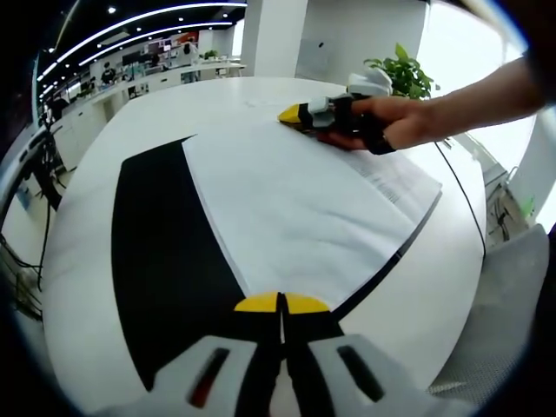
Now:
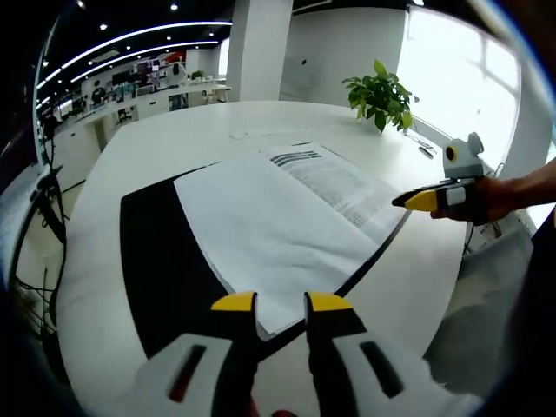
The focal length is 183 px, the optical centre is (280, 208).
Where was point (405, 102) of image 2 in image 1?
[426, 88]
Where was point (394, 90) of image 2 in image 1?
[416, 76]
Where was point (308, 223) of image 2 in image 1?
[339, 193]
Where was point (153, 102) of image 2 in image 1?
[164, 79]
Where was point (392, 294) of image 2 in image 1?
[427, 284]
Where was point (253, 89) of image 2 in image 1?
[267, 69]
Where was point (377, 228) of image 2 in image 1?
[412, 208]
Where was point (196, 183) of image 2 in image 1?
[206, 145]
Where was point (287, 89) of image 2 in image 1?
[303, 70]
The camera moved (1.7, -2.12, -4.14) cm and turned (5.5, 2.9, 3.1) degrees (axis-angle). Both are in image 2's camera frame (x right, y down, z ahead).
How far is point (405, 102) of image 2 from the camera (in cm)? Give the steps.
Match in image 1: (426, 88)
Lens distortion: too large to triangulate
Estimated depth ≈ 64.7 cm
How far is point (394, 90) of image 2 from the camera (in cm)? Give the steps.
Match in image 1: (416, 76)
Lens distortion: too large to triangulate
Estimated depth ≈ 62.2 cm
